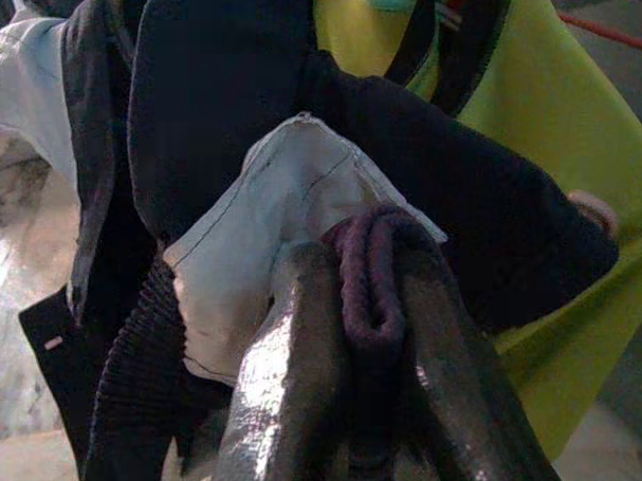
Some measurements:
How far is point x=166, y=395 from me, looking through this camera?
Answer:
120 mm
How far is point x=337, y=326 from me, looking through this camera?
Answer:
63 mm
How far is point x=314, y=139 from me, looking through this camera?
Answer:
110 mm
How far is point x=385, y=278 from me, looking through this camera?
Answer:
68 mm
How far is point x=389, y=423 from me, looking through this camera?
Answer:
67 mm
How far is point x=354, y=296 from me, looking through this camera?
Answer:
66 mm
